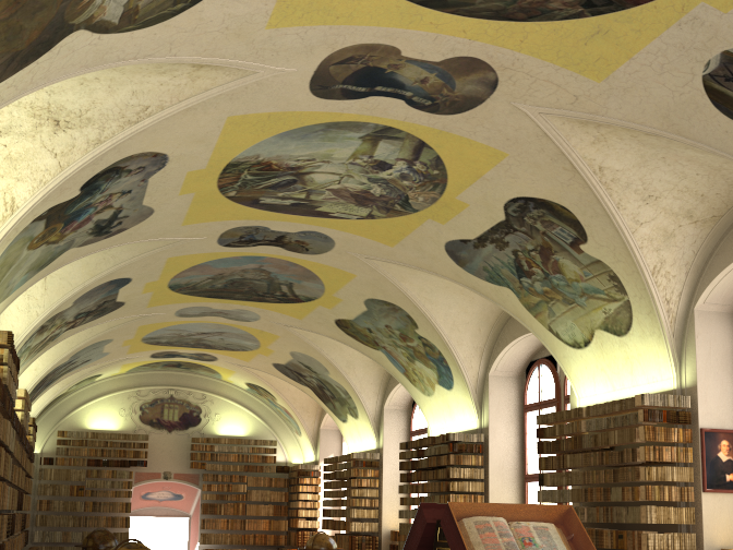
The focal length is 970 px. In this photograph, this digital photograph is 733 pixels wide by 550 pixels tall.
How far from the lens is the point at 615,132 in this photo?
13.4 m

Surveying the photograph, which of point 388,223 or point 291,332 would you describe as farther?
point 291,332

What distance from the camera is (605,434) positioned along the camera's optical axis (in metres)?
16.0

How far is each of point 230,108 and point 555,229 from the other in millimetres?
5943

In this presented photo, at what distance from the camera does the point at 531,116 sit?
1343 cm

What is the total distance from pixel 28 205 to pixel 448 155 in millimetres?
6272

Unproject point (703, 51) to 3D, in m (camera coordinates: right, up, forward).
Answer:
(3.76, 2.48, 11.12)

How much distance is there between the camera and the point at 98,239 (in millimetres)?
16930

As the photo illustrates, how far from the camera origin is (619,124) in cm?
1299

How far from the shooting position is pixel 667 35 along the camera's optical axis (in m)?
11.1

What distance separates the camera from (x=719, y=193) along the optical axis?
14483 mm

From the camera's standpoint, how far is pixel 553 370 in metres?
21.7

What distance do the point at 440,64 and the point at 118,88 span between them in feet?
13.2

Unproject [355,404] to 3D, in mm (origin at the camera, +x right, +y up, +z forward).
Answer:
(-367, -4143, 30782)

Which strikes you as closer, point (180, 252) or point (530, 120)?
point (530, 120)

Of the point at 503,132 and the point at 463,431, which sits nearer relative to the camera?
the point at 503,132

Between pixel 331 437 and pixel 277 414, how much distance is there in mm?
2842

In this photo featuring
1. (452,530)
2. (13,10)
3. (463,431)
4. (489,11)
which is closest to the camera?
(13,10)

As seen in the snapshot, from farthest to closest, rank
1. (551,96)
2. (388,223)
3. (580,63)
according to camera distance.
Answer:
(388,223), (551,96), (580,63)

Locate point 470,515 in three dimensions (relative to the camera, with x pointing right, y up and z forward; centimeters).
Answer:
(92, -213, 846)

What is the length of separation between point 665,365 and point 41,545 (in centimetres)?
2729

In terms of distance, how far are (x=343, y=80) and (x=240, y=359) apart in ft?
73.1

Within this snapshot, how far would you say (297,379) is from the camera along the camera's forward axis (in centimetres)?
3331
